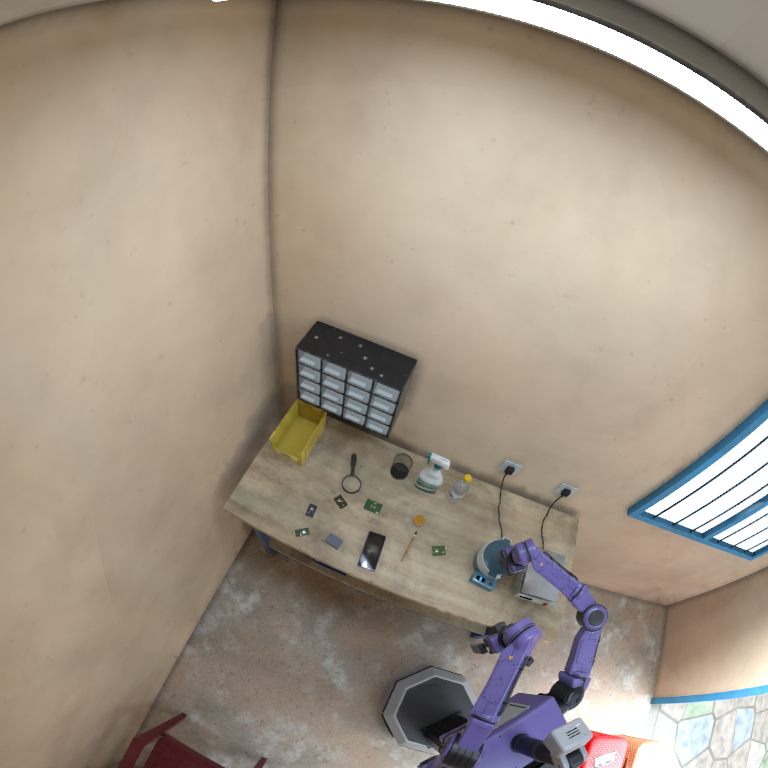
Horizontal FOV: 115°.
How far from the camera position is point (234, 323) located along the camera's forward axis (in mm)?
1219

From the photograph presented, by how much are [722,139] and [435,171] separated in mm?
714

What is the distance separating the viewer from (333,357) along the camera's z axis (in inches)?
50.84

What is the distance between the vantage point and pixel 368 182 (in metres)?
0.94

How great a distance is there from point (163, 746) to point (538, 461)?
2204 mm

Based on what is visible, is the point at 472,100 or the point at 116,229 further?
the point at 472,100

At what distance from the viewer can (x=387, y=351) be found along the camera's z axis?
4.415 ft

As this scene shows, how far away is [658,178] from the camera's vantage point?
0.62 m

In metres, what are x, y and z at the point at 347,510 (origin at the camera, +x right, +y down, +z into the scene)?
(-0.149, 0.517, 1.509)

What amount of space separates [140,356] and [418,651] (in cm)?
210.6

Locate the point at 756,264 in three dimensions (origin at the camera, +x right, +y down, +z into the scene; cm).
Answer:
(94.2, -30.2, 61.0)

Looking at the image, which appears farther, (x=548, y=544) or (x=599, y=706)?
(x=599, y=706)

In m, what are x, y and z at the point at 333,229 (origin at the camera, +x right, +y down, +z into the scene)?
(-0.152, -0.465, 1.086)

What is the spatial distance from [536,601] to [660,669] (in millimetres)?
1924

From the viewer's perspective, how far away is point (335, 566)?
1.35 meters

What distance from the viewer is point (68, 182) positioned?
44.5 cm

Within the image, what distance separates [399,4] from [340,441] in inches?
63.41

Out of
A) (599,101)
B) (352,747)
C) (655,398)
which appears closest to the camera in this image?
(599,101)

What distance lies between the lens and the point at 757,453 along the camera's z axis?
3.095ft

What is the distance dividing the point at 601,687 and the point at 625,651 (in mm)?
334

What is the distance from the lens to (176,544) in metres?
1.31

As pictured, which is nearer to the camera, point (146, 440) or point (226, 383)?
point (146, 440)

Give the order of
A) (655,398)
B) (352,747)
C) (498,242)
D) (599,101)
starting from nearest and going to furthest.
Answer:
1. (599,101)
2. (498,242)
3. (655,398)
4. (352,747)
